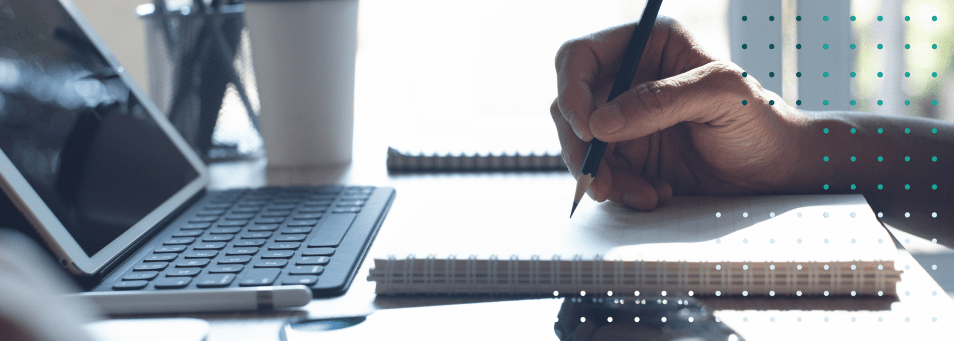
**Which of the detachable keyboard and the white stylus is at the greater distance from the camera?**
The detachable keyboard.

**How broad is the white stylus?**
9 millimeters.

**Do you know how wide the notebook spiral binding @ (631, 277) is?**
12 millimeters.

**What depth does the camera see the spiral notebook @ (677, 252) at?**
340 millimeters.

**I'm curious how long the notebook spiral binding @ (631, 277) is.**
210 millimeters.

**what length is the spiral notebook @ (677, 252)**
214 millimeters.

